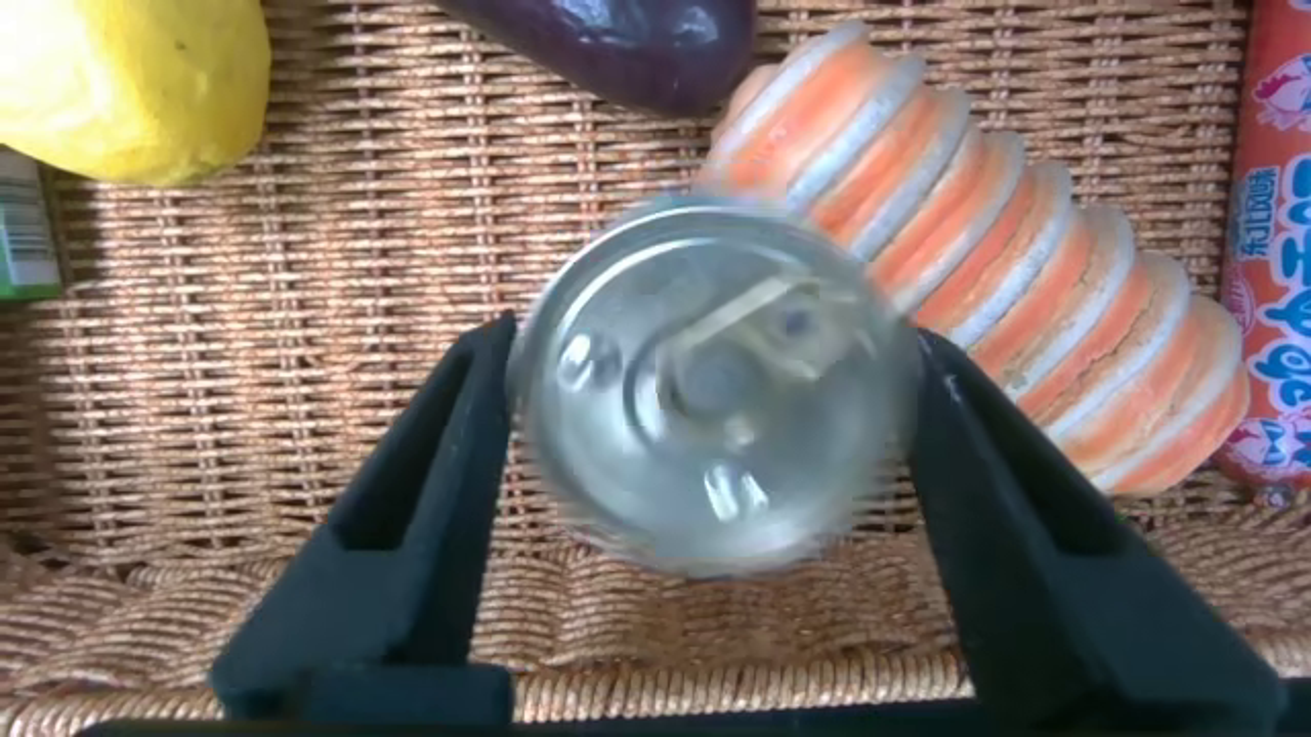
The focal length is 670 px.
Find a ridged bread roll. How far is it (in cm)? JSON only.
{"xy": [984, 267], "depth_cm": 14.5}
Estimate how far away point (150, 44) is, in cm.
12.6
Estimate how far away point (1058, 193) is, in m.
0.146
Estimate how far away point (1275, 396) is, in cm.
17.4
